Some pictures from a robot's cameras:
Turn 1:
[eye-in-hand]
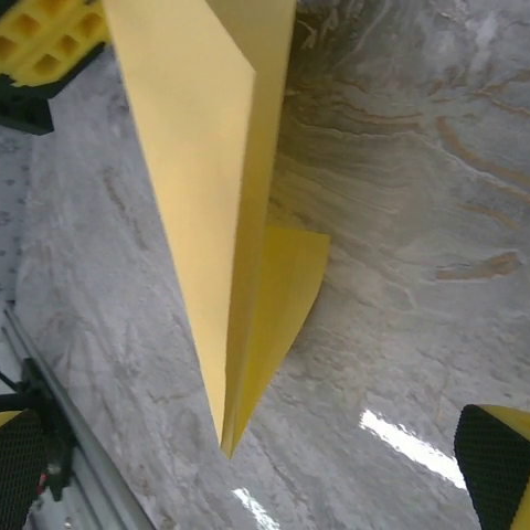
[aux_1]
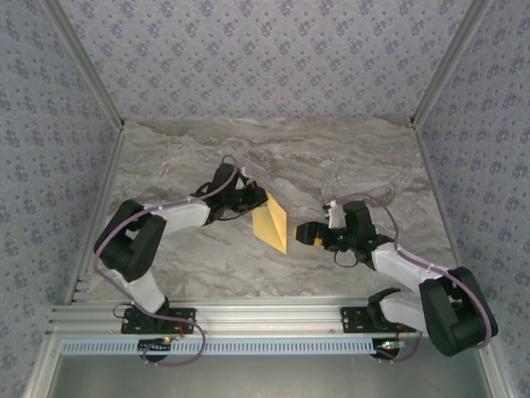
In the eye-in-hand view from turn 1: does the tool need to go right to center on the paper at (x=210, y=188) no
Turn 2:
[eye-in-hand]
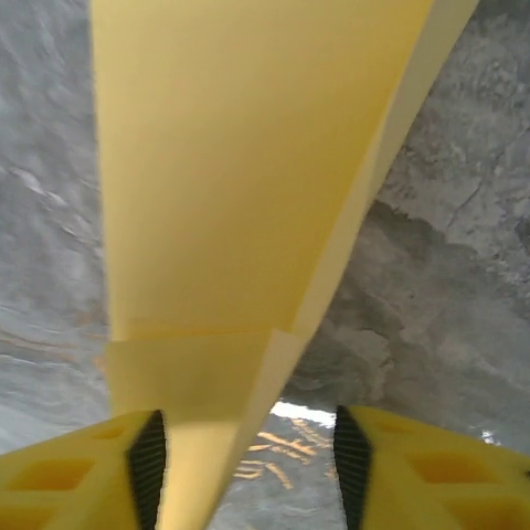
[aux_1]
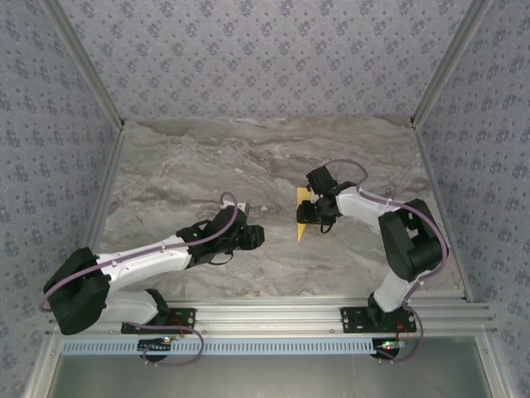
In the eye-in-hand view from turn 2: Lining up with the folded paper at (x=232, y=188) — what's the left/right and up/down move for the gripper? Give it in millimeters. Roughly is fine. The move is 4 millimeters left and 47 millimeters up.
